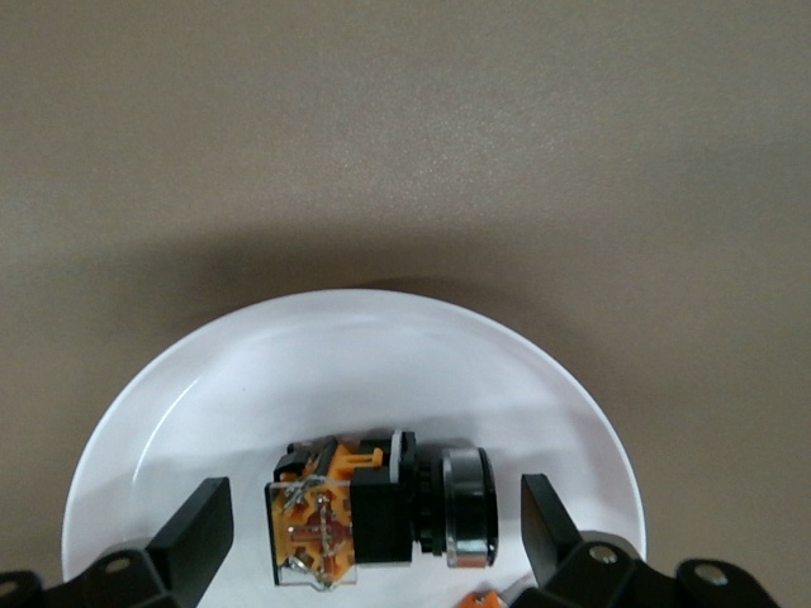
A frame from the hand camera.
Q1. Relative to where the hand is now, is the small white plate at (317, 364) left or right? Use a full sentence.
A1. Measured against the claw, the small white plate at (317, 364) lies left.

